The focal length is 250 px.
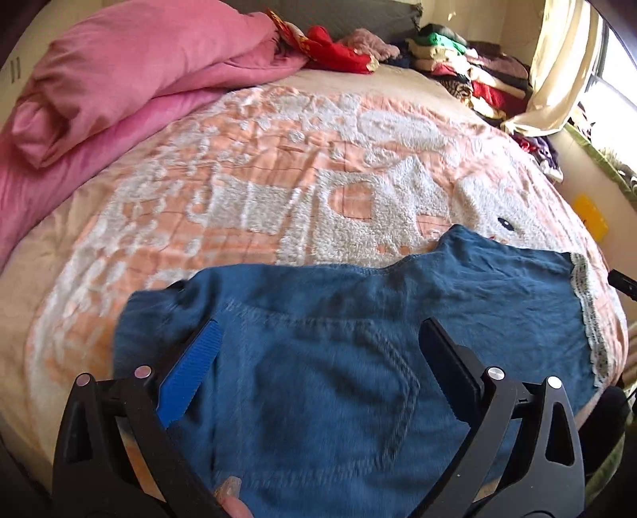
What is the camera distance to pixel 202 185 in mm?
239

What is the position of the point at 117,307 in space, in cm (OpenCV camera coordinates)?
(-16.2, 4.2, 14.6)

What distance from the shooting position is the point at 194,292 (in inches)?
4.84

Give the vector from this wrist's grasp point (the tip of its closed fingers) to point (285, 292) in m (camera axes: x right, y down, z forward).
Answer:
(-0.020, -0.011, 0.021)

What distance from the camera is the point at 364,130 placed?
37.2cm

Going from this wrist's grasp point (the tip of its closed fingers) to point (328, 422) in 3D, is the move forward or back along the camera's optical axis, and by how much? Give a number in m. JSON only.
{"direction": "back", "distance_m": 0.021}

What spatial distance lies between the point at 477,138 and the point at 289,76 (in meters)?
0.600

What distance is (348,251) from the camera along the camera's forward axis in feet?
0.664

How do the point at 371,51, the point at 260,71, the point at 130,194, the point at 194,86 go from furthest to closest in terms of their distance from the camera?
the point at 371,51
the point at 260,71
the point at 194,86
the point at 130,194

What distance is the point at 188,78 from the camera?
33.0cm

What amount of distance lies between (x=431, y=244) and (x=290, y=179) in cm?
16.0

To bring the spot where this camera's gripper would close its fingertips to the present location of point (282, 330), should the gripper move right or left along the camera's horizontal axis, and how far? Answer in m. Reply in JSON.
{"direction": "left", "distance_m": 0.020}

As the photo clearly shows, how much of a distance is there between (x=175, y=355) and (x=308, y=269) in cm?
10.5

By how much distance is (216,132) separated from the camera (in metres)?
0.304

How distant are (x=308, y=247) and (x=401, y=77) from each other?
46.47 inches

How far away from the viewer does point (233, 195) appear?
234 millimetres

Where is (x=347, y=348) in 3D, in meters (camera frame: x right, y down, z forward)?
(0.018, 0.056, 0.139)

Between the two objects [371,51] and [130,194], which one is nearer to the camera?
[130,194]

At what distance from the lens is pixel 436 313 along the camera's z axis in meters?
0.150

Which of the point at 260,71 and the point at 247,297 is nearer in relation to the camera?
the point at 247,297

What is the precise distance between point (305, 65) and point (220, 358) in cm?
102.4

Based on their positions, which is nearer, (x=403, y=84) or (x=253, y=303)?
(x=253, y=303)

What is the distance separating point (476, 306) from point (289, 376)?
0.147m

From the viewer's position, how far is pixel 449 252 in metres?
0.186

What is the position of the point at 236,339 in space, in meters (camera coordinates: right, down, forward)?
(-0.044, 0.046, 0.122)

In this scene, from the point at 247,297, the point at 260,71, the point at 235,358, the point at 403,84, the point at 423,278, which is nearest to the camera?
the point at 235,358

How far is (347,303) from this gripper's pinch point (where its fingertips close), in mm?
32
